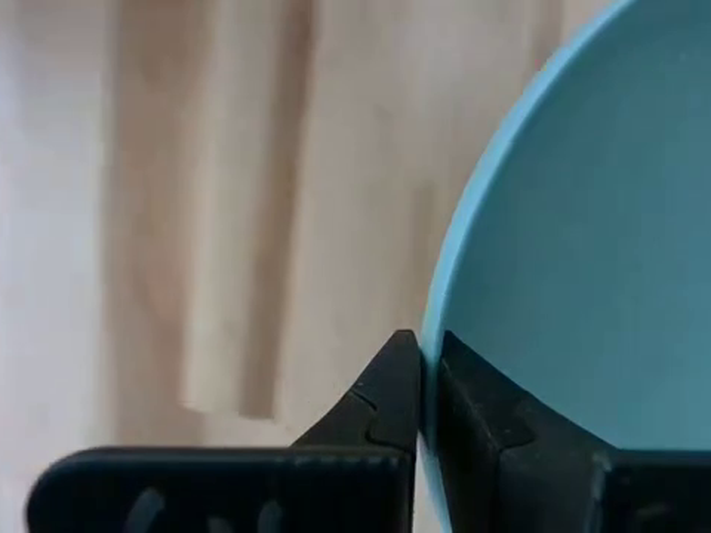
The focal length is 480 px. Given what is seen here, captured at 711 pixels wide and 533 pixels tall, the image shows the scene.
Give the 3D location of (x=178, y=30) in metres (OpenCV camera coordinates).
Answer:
(-0.073, -0.098, 0.204)

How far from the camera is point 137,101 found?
209 millimetres

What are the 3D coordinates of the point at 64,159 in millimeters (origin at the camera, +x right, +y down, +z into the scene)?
(-127, -47, 216)

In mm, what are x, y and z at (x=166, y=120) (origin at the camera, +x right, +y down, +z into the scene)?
(-80, -62, 209)

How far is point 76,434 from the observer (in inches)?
9.07

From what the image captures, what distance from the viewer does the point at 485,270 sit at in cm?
10.7

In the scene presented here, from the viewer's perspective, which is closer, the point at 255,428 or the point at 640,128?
the point at 640,128

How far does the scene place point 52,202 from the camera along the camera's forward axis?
8.61 inches

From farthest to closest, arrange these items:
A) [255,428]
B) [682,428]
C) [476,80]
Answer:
[255,428], [476,80], [682,428]

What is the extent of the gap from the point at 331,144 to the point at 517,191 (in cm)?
11.2

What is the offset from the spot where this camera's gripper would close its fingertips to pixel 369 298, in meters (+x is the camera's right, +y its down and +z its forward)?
(-0.010, -0.006, 0.098)

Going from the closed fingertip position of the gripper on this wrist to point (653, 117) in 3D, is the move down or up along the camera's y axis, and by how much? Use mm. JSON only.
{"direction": "up", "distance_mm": 55}

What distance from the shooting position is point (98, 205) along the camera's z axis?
0.710 ft

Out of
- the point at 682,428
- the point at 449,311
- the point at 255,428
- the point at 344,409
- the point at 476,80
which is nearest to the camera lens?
the point at 344,409

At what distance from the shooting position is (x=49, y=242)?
22.1 cm

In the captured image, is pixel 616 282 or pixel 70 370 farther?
pixel 70 370

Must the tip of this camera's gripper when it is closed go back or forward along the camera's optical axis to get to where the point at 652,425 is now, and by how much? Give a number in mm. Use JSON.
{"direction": "forward", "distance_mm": 21}

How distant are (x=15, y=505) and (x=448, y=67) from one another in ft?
0.935

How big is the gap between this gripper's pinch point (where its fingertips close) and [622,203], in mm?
61

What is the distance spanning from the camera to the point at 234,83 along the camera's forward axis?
203mm

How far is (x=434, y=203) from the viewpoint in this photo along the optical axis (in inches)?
7.84

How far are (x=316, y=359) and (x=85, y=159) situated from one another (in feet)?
0.436

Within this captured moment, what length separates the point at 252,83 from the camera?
0.665 ft

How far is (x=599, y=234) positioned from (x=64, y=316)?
22.3cm

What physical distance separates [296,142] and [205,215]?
5.1 centimetres

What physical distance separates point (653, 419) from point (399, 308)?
0.340 ft

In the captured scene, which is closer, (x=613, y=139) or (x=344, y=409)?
(x=344, y=409)
